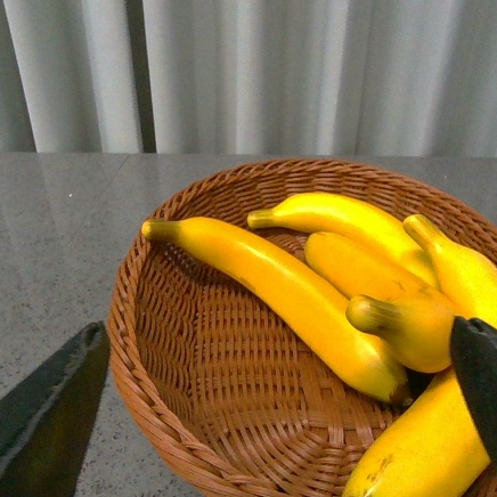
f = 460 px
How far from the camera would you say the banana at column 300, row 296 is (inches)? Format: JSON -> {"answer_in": 11.4}
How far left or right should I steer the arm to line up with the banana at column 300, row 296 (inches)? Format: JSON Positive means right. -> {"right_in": 1.5}
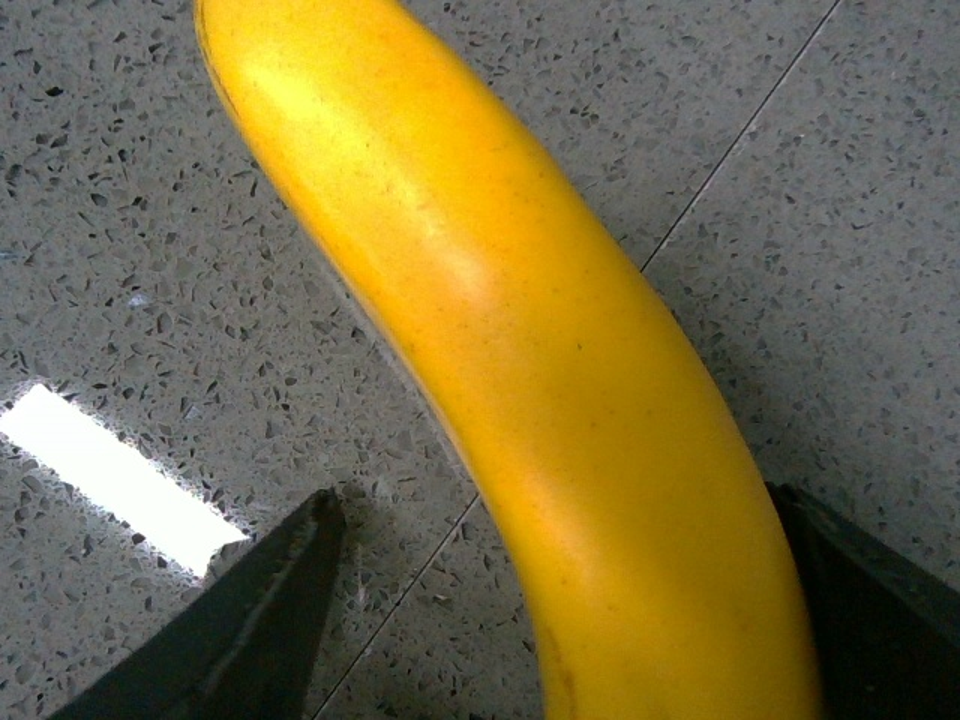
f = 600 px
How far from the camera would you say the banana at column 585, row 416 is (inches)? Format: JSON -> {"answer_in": 2.8}
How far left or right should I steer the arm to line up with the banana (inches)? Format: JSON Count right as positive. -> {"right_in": 0.2}
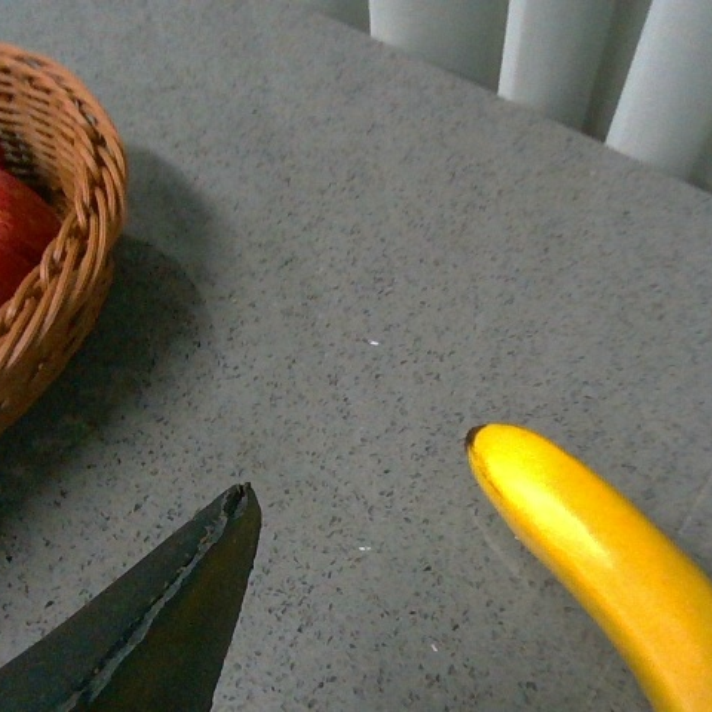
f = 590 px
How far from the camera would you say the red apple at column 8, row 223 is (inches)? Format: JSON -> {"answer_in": 8.9}
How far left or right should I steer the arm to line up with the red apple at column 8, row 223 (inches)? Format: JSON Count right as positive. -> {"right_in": -6.8}
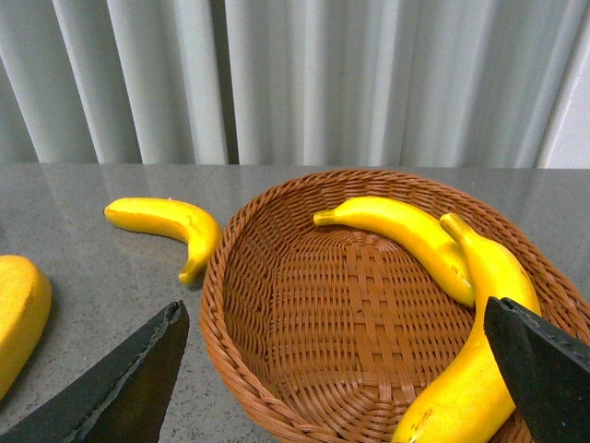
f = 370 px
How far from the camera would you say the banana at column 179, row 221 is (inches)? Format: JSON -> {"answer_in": 15.5}
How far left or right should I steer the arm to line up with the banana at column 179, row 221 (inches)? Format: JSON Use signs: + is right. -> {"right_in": -5.3}
